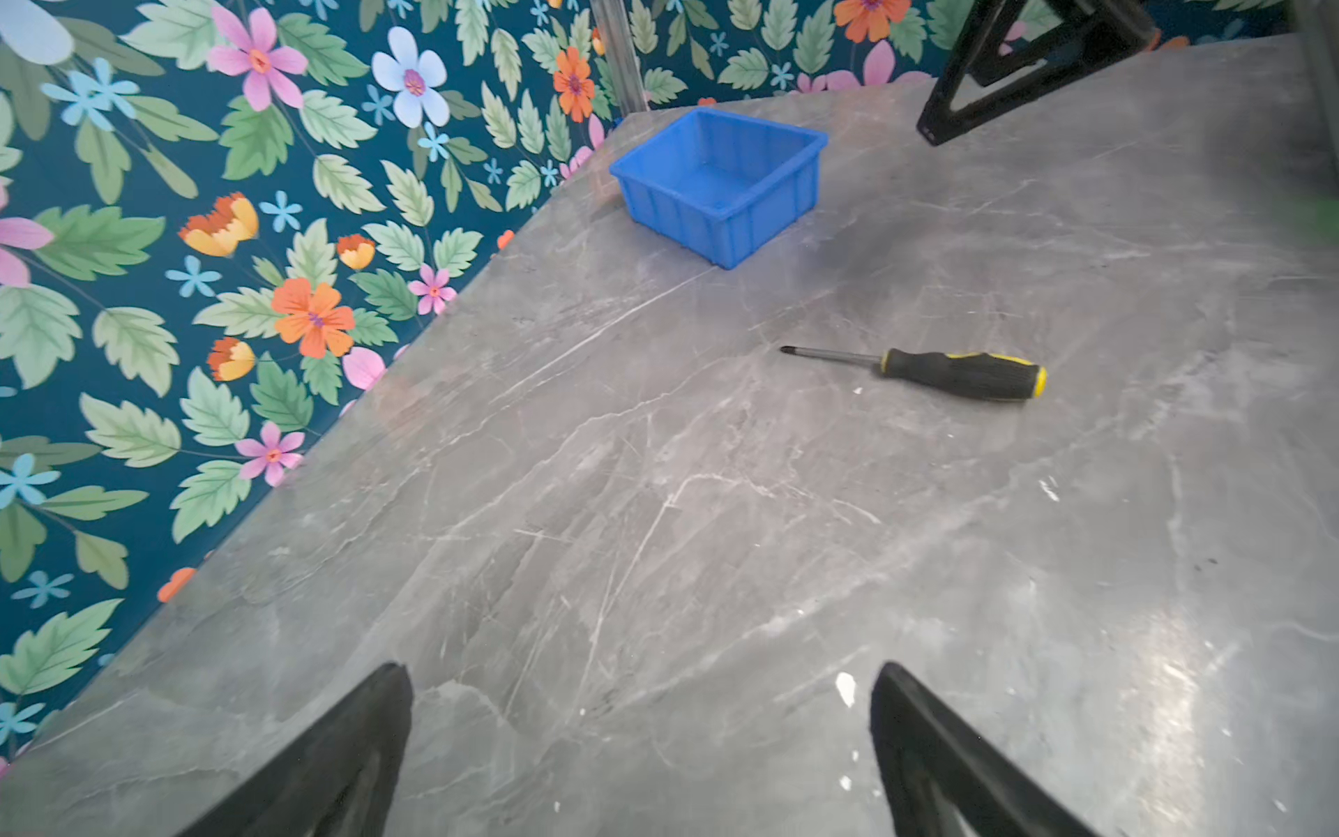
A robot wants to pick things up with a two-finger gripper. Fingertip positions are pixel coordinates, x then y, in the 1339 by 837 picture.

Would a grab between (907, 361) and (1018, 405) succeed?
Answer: No

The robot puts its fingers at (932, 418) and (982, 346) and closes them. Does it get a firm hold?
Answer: Yes

